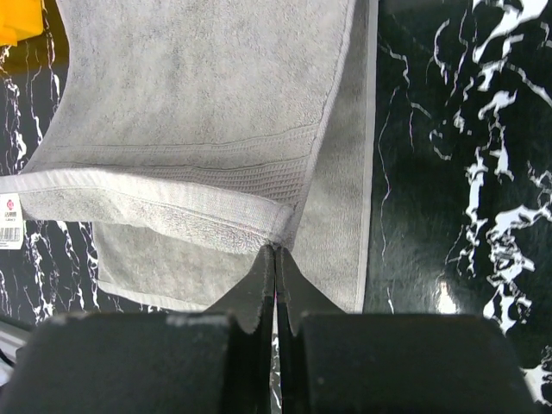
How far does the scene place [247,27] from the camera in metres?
0.293

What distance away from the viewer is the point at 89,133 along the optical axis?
385 mm

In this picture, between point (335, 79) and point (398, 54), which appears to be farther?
point (335, 79)

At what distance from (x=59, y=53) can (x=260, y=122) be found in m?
0.317

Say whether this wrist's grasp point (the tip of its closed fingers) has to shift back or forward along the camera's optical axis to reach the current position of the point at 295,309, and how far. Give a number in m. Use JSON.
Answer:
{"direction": "back", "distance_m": 0.069}

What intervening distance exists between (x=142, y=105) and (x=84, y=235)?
20.5cm

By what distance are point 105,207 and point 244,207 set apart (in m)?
0.138

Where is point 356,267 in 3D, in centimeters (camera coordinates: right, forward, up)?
(6.4, 28.0, -4.7)

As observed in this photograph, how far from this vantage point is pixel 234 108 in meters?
0.309

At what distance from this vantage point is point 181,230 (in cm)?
20.5

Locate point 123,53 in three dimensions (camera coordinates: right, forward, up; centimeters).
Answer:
(-17.1, 36.8, 17.3)

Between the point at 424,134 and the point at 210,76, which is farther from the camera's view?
the point at 210,76

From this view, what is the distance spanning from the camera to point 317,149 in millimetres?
263

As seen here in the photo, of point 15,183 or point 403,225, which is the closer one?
point 403,225

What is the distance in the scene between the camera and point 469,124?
8.99 inches

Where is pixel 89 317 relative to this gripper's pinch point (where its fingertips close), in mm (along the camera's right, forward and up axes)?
(-18, -115, 8)

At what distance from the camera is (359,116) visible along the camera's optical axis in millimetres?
262

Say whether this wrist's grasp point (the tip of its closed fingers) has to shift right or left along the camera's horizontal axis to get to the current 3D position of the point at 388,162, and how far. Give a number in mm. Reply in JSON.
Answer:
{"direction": "right", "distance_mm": 85}

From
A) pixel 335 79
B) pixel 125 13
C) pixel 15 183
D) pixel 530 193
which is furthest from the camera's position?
pixel 125 13

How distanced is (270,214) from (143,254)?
0.285 m

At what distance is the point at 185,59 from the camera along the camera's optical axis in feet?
1.088

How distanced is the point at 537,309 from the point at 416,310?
0.255 ft

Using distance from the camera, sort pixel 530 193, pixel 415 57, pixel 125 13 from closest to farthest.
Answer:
pixel 530 193, pixel 415 57, pixel 125 13

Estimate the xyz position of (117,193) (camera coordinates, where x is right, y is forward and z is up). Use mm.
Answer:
(-115, 239, 12)

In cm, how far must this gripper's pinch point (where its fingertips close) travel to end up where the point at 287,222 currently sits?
2.5

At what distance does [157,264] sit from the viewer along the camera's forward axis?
0.392m

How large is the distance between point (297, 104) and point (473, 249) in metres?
0.173
